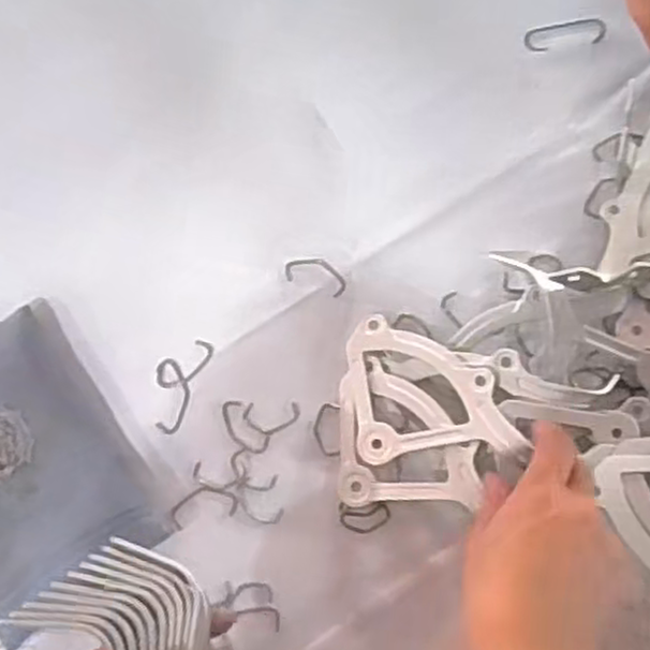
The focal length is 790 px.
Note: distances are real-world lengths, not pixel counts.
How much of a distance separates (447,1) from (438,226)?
0.150m

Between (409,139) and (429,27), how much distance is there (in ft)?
0.254

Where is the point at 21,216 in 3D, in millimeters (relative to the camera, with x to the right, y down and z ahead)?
(-196, -71, 514)

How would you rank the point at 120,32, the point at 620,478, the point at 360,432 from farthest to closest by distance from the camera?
the point at 120,32 > the point at 360,432 > the point at 620,478

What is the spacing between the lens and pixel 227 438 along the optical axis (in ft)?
1.603

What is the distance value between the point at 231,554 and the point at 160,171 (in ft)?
0.809

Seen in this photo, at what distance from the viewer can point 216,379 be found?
1.617 feet

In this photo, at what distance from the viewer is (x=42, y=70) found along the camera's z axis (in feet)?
1.730

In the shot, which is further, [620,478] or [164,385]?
[164,385]

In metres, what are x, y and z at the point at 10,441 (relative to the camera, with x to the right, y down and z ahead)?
(-0.182, 0.067, 0.462)

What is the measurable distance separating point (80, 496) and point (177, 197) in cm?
19.3

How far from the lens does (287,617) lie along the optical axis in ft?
1.553

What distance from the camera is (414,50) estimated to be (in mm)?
510

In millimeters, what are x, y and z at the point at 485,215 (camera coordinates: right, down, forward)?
(103, -71, 500)

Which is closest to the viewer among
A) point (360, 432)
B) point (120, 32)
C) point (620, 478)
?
point (620, 478)

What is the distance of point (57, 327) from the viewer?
1.617 ft

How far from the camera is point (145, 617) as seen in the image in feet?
1.176

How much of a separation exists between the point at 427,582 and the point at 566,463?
132mm

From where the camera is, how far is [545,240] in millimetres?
494

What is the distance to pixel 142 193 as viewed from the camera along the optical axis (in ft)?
1.683

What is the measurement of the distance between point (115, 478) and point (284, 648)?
14.2 cm

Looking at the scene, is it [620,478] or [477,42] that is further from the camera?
[477,42]
